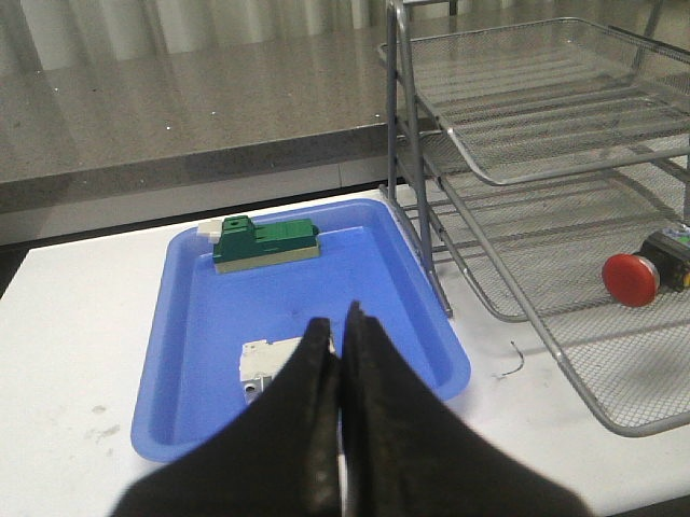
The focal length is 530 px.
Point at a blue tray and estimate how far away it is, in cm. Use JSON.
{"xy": [209, 312], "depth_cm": 53.5}
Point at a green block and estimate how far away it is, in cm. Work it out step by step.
Position in the image: (248, 245)
Endpoints: (213, 247), (317, 230)
Span in pixels = √((317 - 213)² + (247 - 230)²) = 105 px
Physical span ≈ 11.4 cm
Distance from the camera = focal length × physical span / span in pixels = 530 × 11.4 / 105 = 57.5 cm
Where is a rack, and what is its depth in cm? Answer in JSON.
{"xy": [547, 167], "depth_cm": 40.1}
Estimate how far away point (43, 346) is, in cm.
52.1
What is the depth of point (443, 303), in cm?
50.4
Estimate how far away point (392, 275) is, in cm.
54.8
